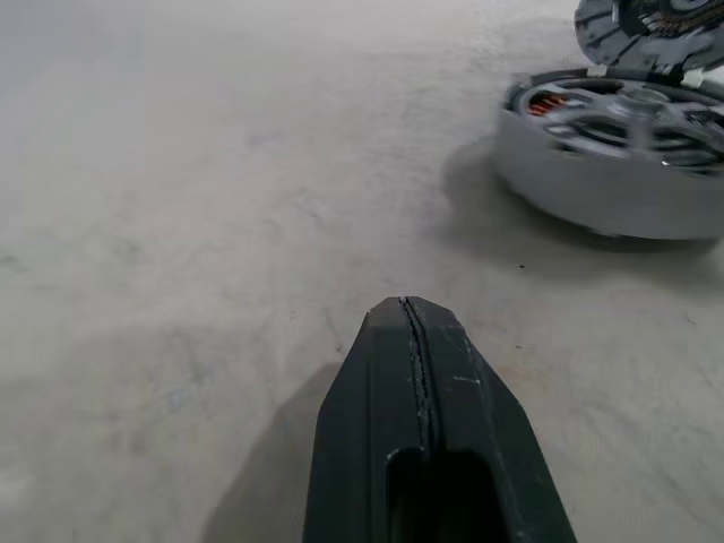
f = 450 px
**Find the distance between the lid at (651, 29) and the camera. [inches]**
The lid at (651, 29) sits 6.4 inches from the camera.

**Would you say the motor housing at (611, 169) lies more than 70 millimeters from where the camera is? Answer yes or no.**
Yes

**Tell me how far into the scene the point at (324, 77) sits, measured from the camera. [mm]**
From the lens, the point at (324, 77) is about 233 millimeters away.

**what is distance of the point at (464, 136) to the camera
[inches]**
The camera is separated from the point at (464, 136) by 7.5 inches.

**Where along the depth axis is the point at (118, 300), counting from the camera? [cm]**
The point at (118, 300) lies at roughly 12.0 centimeters from the camera.

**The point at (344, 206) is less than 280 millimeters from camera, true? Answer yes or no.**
Yes

